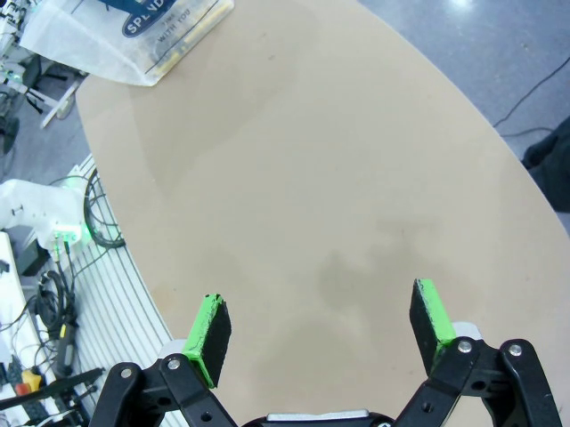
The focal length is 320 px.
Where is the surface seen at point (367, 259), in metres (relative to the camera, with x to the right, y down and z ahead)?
(0.112, 0.053, 0.434)

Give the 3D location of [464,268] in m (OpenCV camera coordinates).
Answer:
(0.246, 0.066, 0.397)

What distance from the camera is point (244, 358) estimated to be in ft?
1.505

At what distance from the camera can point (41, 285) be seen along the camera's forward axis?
776 mm

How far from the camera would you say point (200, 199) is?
510 mm

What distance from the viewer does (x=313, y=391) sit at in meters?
0.425

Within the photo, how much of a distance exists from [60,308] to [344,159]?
0.852 m

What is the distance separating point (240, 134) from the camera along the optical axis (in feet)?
1.665

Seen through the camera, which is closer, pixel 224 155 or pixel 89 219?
pixel 224 155

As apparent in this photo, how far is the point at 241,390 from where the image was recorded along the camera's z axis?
453 mm

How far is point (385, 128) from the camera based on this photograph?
450 millimetres

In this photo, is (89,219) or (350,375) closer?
(350,375)

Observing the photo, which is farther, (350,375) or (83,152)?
(83,152)

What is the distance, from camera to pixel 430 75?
0.442 meters

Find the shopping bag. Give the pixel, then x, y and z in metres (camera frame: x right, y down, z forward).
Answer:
[124, 36], at (-0.281, -0.321, 0.449)

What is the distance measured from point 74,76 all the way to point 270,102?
1960 mm

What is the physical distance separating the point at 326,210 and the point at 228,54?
0.345m

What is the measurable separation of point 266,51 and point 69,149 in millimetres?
1605
